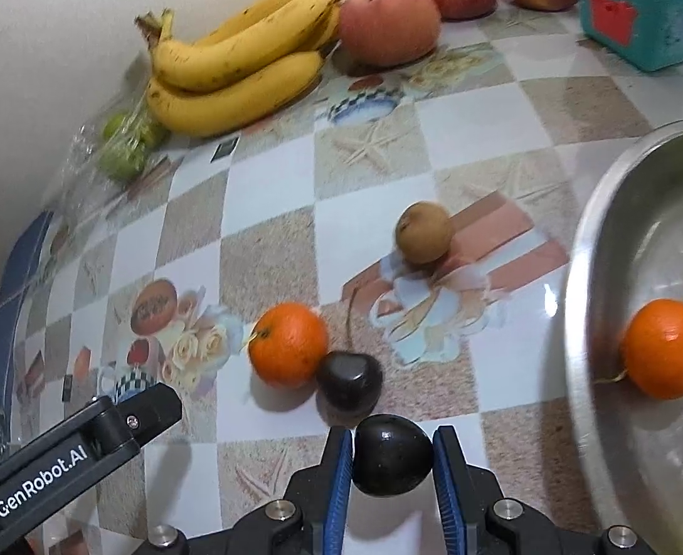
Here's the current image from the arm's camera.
Operator: How far does the camera sit from the steel bowl located at column 596, row 258?
Robot: Approximately 113 mm.
Operator: i need the depth for pixel column 169, row 455
Robot: Approximately 189 mm.
Operator: what is distance between the table located at column 289, row 172 and the brown kiwi located at column 424, row 232
Robot: Approximately 113 mm.
Operator: How far back is the orange located at column 289, row 345 relative to pixel column 534, row 423, as seen by the camera?
Robot: Approximately 26 mm.
Operator: I want to know how far the table located at column 289, row 172 is from the camera.
Robot: Approximately 232 mm.
